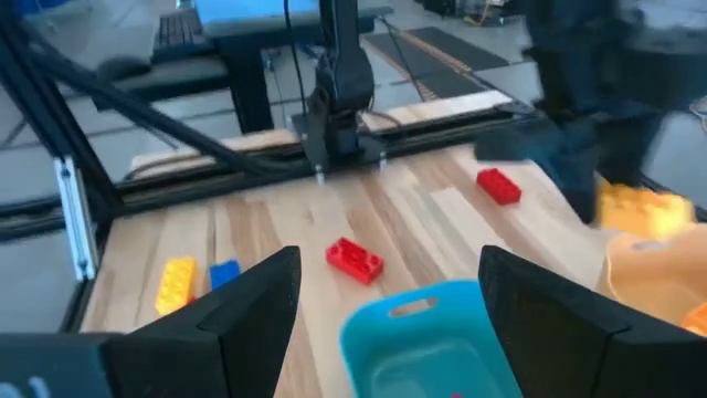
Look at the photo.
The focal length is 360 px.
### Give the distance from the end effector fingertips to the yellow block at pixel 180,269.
0.374 meters

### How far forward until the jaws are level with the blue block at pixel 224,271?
0.255 meters

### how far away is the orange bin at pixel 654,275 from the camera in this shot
0.381 meters

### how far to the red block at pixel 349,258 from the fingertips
0.315 meters

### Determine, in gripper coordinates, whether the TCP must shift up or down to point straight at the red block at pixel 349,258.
down

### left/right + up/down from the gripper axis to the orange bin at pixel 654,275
right by 0.308 meters and down by 0.154 meters

